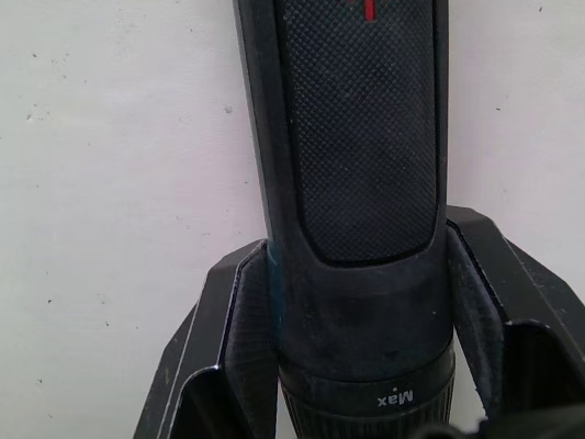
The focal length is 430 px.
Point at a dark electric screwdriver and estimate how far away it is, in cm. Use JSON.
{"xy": [344, 30], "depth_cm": 6.2}
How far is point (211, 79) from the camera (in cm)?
9.1
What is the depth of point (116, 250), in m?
0.107
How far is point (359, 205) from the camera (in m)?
0.071
